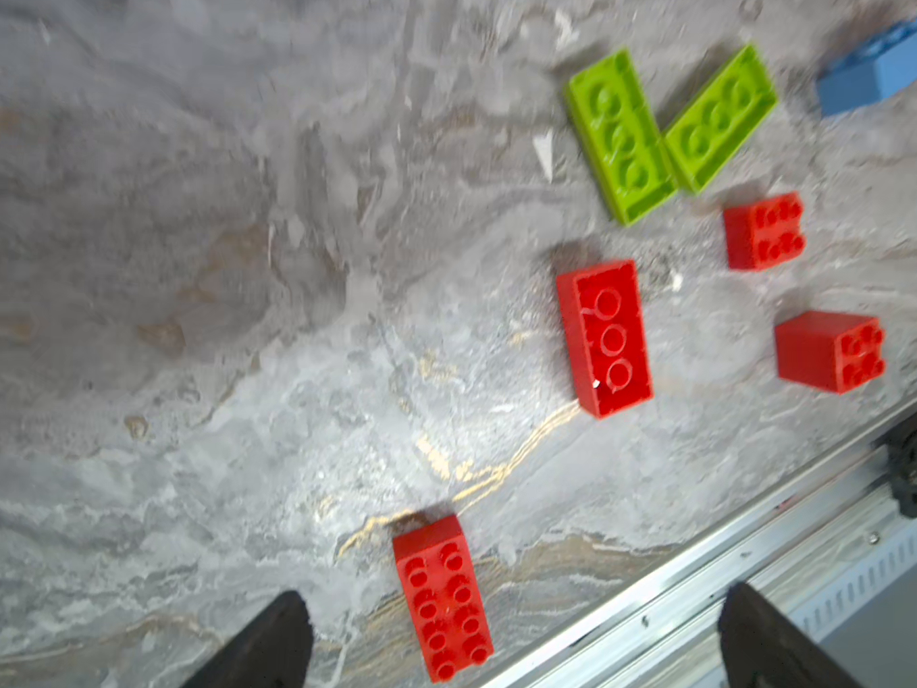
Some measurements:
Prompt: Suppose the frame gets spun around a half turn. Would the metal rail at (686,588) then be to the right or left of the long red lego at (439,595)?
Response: left

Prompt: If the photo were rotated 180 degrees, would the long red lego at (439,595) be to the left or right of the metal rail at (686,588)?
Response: right

